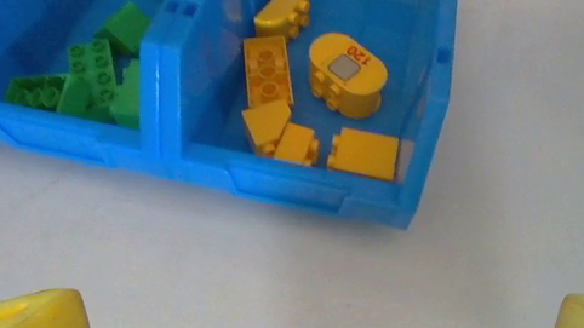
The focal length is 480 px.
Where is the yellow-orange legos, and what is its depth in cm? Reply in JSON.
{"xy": [319, 91], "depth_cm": 35.5}
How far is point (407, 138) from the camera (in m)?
0.286
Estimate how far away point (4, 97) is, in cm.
33.1
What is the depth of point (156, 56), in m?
0.248
